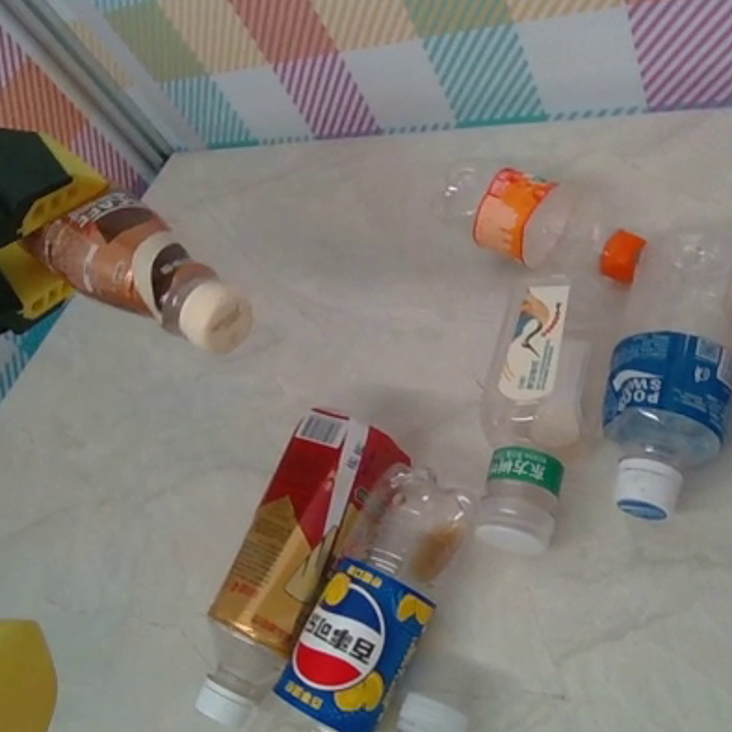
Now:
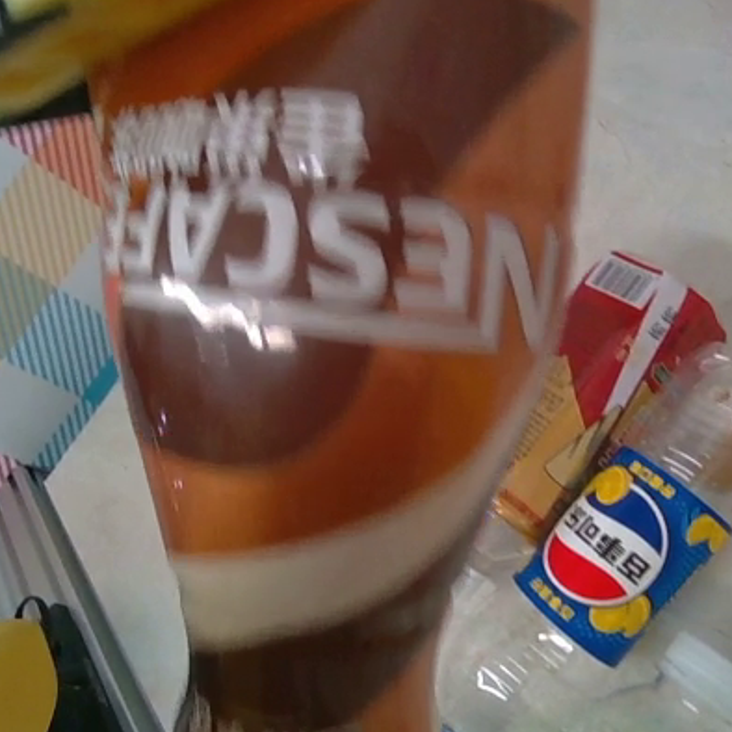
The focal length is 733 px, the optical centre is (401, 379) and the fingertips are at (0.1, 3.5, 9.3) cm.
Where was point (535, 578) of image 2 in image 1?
[289, 682]
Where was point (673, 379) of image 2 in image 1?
[370, 497]
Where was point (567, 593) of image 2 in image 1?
[314, 686]
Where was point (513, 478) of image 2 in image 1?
[261, 604]
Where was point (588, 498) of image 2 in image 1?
[320, 605]
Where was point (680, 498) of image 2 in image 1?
[387, 585]
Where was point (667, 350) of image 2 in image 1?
[363, 476]
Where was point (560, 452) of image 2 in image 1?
[294, 573]
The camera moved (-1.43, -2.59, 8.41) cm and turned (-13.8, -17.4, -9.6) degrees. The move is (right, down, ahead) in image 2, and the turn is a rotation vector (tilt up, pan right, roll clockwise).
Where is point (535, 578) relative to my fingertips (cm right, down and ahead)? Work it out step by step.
Match in image 1: (289, 682)
Lens distortion: small
Without the rotation = (289, 682) rotated by (13.8, 17.4, 9.6) degrees = (482, 486)
Disparity in y = 486 − 578 = -92 px
Pixels from centre = 486 − 379 = 107 px
Depth = (focal length × move down − pixels from centre × move ahead) / disparity = (733 × (-2.59) − 107 × 8.41) / (-92) = (-1898.47 − 899.87) / (-92) = -2798.34 / (-92) = 30.4 cm
Right of the camera = (x − centre x) × depth / focal length = (535 − 401) × 30.4 / 733 = 5.6 cm
Down from the camera = (y − centre y) × depth / focal length = (578 − 379) × 30.4 / 733 = 8.3 cm
Offset = (right, down, depth) − fingertips = (5.6, 8.3, 30.4) − (0.1, 3.5, 9.3) = (5.5, 4.8, 21.1) cm
Between the fingers? no
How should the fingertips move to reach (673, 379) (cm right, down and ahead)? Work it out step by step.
Match in image 1: (370, 497)
Lens distortion: small
Without the rotation = (370, 497) rotated by (13.8, 17.4, 9.6) degrees = (591, 332)
Disparity in x = 591 − 673 = -82 px
Pixels from centre = 591 − 401 = 190 px
Depth = (focal length × move right − pixels from centre × move ahead) / disparity = (733 × (-1.43) − 190 × 8.41) / (-82) = (-1048.19 − 1597.9) / (-82) = -2646.09 / (-82) = 32.3 cm
Right of the camera = (x − centre x) × depth / focal length = (673 − 401) × 32.3 / 733 = 12.0 cm
Down from the camera = (y − centre y) × depth / focal length = (379 − 379) × 32.3 / 733 = 0.0 cm
Offset = (right, down, depth) − fingertips = (12.0, 0.0, 32.3) − (0.1, 3.5, 9.3) = (11.9, -3.5, 23.0) cm
Between the fingers? no
